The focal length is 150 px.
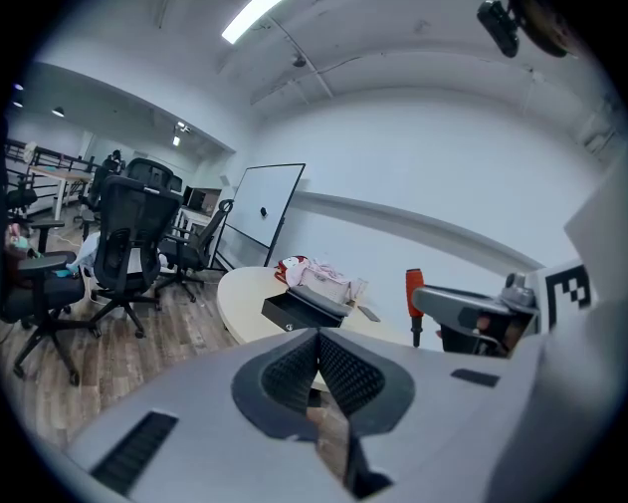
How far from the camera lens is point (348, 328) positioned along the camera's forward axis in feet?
1.927

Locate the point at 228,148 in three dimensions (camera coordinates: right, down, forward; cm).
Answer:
(-160.4, -192.7, 227.4)

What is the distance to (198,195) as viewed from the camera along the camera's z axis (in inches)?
122.51

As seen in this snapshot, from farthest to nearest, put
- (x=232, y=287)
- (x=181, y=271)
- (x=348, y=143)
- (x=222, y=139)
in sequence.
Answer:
(x=222, y=139) > (x=181, y=271) > (x=348, y=143) > (x=232, y=287)

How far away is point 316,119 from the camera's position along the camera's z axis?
1.603 meters

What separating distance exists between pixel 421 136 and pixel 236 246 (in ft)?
8.542

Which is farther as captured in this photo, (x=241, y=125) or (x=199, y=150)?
(x=199, y=150)

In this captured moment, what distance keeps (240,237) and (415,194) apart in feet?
7.320

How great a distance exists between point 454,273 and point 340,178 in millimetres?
1173

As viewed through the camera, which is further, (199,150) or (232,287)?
(199,150)

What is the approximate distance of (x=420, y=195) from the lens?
35.06 inches

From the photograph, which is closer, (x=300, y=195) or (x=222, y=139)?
(x=300, y=195)

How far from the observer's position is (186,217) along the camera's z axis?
1.877m

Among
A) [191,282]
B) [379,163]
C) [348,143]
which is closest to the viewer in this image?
[379,163]

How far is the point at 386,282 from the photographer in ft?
3.453

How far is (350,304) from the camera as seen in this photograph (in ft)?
2.977

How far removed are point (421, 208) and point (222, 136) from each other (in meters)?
3.142

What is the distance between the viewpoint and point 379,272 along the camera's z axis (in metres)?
1.095

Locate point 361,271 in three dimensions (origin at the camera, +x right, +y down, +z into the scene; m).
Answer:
(0.385, 0.161, 1.173)

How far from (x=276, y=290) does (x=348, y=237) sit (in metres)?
0.807

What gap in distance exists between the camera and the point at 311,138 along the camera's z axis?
1577 mm

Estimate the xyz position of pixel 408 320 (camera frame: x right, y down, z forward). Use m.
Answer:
(0.674, 0.491, 0.912)

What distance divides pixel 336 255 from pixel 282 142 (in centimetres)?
184.1
